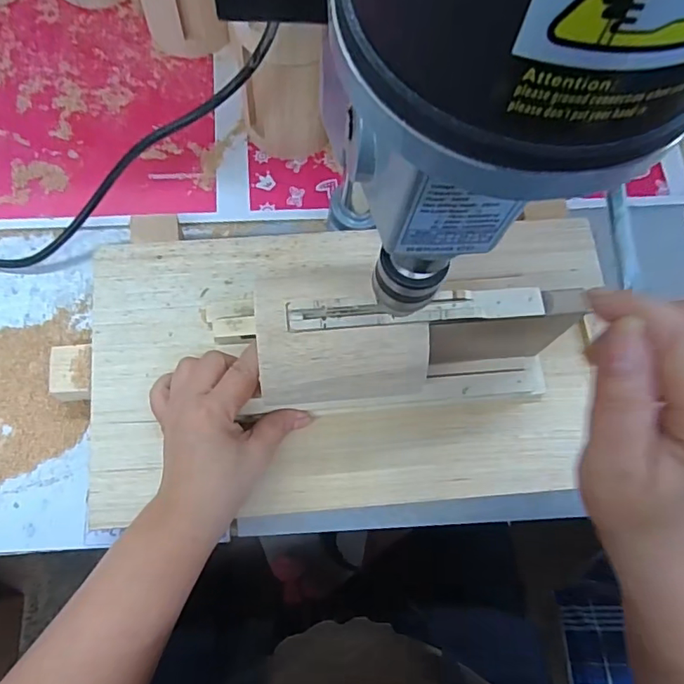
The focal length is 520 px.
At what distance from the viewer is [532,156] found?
0.121m

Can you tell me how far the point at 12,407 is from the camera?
37.4cm

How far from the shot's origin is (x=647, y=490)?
19.6 centimetres

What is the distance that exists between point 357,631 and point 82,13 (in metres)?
0.598

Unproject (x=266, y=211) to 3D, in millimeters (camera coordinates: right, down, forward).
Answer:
(-66, -108, 458)

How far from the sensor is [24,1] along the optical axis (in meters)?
0.514

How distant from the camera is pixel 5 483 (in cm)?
35.4

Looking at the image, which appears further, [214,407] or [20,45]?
[20,45]

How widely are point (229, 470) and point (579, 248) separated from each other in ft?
1.056

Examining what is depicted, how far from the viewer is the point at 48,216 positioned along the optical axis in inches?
17.20

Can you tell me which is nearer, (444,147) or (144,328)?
(444,147)

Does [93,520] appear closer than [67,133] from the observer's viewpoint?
Yes

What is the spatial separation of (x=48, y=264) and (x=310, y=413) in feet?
0.828

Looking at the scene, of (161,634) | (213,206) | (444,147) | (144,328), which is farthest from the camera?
(213,206)

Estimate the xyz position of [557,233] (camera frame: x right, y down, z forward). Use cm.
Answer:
(17.0, -8.3, 44.0)

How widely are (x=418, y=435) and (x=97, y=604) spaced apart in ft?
0.733

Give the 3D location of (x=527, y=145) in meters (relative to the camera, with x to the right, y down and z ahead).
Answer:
(0.039, -0.041, 0.120)

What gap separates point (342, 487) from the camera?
347 millimetres

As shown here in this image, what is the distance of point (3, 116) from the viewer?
46.8cm

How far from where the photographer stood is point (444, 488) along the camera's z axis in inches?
13.92

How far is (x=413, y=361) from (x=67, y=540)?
0.273 metres

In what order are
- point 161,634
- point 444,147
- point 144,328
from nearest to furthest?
point 444,147
point 161,634
point 144,328

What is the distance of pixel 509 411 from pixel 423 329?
0.104 metres
